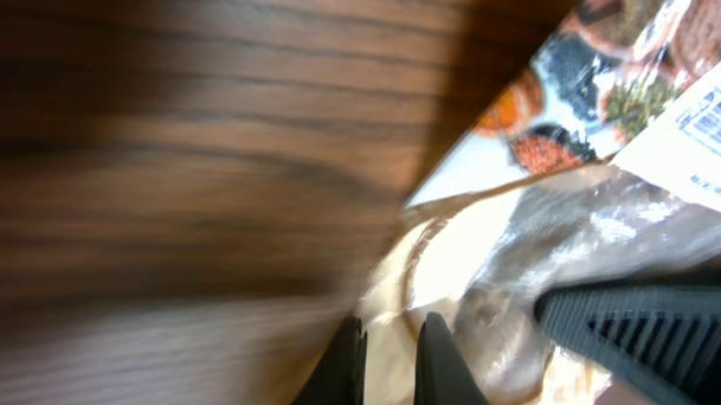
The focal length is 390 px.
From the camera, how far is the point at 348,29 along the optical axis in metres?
0.068

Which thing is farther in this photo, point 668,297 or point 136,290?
point 668,297

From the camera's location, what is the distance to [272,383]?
101 millimetres

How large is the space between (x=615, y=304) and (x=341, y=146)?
0.358 ft

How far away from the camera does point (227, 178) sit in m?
0.070

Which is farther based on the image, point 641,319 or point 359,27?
point 641,319

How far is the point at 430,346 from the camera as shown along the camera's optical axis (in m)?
0.072

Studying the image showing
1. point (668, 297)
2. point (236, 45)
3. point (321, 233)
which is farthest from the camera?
point (668, 297)

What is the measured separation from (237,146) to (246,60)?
1.5 centimetres

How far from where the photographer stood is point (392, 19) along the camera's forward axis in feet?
0.234

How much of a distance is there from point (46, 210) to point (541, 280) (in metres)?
0.125

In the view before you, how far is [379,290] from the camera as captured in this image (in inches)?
4.02

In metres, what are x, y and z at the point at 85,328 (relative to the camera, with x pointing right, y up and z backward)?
(-0.050, -0.023, -0.071)

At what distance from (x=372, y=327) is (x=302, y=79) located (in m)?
0.067

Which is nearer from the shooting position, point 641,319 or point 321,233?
point 321,233

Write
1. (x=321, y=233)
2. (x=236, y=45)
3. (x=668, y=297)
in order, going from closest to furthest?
1. (x=236, y=45)
2. (x=321, y=233)
3. (x=668, y=297)

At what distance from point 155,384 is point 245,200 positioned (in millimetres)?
47

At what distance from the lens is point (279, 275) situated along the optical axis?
0.283 ft

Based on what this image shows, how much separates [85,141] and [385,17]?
0.176 ft

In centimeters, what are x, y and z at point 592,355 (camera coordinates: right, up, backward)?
(8.0, -5.3, -12.9)

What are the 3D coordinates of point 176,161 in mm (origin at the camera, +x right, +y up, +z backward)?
(-31, 7, -65)

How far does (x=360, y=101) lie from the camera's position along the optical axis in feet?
0.249

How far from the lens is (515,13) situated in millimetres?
84
